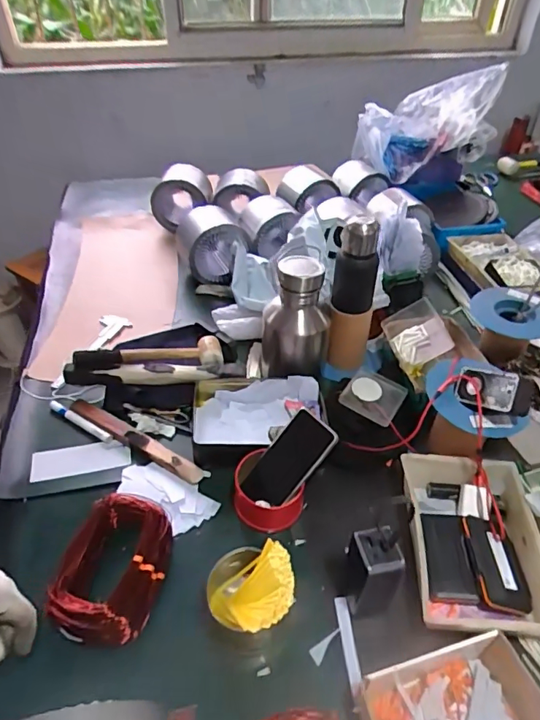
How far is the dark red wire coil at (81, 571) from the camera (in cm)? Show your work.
Edge pixels: (142, 498), (82, 643)
Actual size ≈ 20.8 cm
Apparent size = √((142 − 82)² + (643 − 498)²) = 157 px
Focal length ≈ 480 px
Distance from the camera = focal length × actual size / apparent size = 480 × 20.8 / 157 = 63.6 cm
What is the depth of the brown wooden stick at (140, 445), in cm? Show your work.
Edge pixels: (73, 402), (202, 480)
Actual size ≈ 25.2 cm
Apparent size = √((202 − 73)² + (480 − 402)²) = 151 px
Distance from the camera = focal length × actual size / apparent size = 480 × 25.2 / 151 = 80.1 cm
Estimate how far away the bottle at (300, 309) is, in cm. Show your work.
Edge pixels: (297, 256), (295, 375)
Actual size ≈ 21.3 cm
Apparent size = √((297 − 295)² + (375 − 256)²) = 119 px
Distance from the camera = focal length × actual size / apparent size = 480 × 21.3 / 119 = 85.9 cm
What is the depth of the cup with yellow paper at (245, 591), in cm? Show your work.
Edge pixels: (267, 538), (266, 629)
Actual size ≈ 11.2 cm
Apparent size = √((267 − 266)² + (629 − 538)²) = 91 px
Distance from the camera = focal length × actual size / apparent size = 480 × 11.2 / 91 = 59.1 cm
